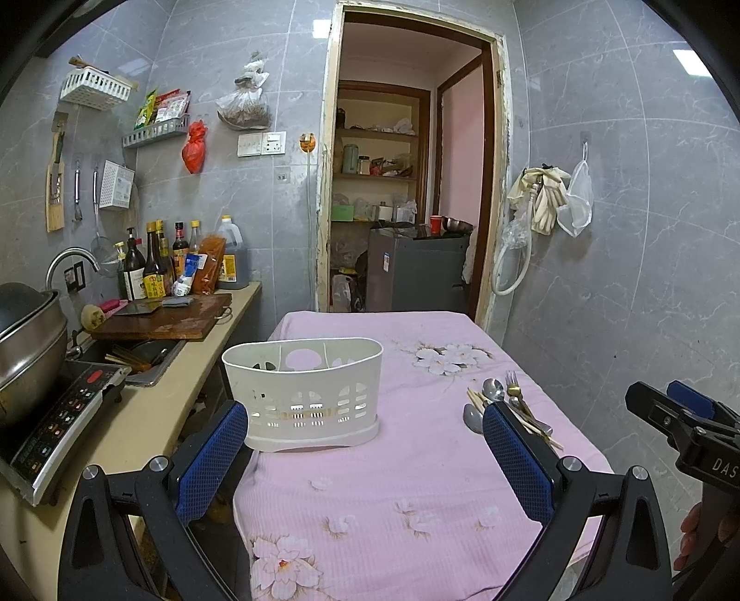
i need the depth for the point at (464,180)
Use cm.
About 158.7 cm
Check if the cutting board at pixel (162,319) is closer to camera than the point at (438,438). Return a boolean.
False
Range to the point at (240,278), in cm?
About 90.4 cm
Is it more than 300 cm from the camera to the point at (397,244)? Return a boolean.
False
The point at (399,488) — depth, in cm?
About 28.0 cm
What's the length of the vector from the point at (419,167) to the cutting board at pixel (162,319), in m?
About 2.139 m
